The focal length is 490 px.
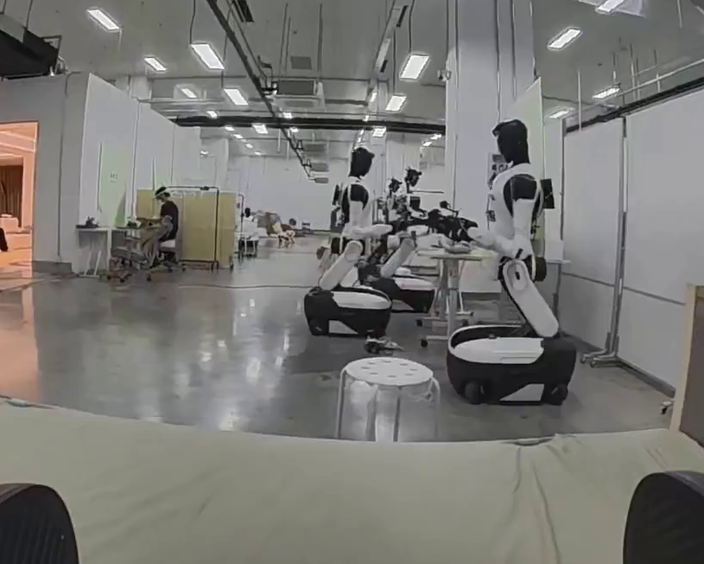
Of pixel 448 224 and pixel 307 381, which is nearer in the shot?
pixel 448 224

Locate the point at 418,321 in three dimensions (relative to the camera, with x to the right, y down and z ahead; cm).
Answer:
(66.2, 39.4, 486.4)

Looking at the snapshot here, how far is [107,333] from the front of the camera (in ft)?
12.827

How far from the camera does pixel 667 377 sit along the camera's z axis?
2.599m

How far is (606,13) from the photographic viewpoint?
275.04 inches

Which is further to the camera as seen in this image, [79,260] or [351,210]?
[79,260]

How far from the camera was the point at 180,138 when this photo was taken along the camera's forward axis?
7.817 metres

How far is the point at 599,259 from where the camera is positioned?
3.527m

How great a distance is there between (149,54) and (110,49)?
0.801m

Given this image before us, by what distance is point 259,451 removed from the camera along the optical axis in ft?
3.334

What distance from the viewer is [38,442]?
2.945ft

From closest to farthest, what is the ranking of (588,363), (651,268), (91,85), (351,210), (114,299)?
(651,268), (588,363), (351,210), (114,299), (91,85)

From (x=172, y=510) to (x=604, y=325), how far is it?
11.412ft

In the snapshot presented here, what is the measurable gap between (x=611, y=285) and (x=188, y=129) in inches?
276.54

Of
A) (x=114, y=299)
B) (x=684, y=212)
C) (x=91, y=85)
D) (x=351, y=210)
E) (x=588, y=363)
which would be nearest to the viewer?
(x=684, y=212)

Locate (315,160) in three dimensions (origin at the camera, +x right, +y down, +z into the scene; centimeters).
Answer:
(-61.3, -204.9, 812.6)

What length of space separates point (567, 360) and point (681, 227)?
107.0 centimetres

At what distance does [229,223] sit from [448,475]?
23.663 ft

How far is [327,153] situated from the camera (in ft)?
26.715

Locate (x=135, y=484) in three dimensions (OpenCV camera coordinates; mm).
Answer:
(-398, 380, 810)

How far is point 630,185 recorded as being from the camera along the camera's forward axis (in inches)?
120.37

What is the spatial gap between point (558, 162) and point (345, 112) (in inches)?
202.36

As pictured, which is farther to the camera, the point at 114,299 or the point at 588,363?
the point at 114,299
